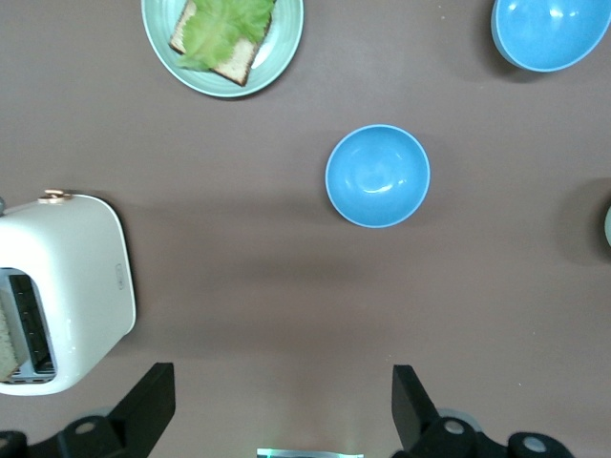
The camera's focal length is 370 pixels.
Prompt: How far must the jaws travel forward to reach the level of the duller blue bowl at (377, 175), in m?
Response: 0.362 m

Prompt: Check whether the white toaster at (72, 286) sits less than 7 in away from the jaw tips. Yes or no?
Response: no

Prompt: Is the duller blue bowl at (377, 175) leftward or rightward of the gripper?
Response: right

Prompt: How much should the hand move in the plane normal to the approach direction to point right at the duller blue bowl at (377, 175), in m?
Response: right 0.106 m and up 0.112 m

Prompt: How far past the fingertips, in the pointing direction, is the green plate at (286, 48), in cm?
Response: 33.4 cm

